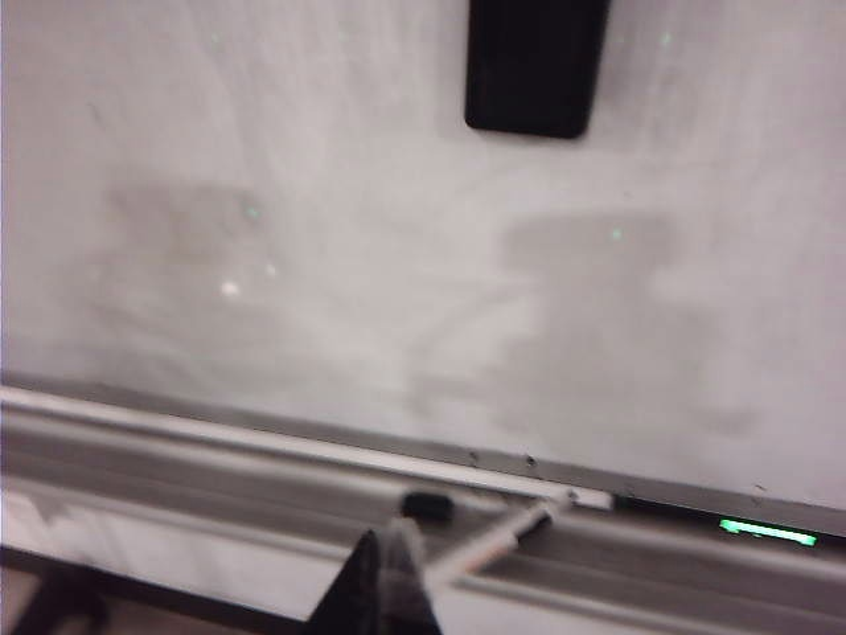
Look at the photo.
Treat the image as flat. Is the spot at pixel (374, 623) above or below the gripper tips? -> Below
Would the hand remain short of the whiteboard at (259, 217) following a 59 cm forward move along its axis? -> No
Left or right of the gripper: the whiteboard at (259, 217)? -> Left
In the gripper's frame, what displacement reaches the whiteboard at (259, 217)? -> Left by 8.9 cm / down by 4.3 cm / forward by 24.1 cm
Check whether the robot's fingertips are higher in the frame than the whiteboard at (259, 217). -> No
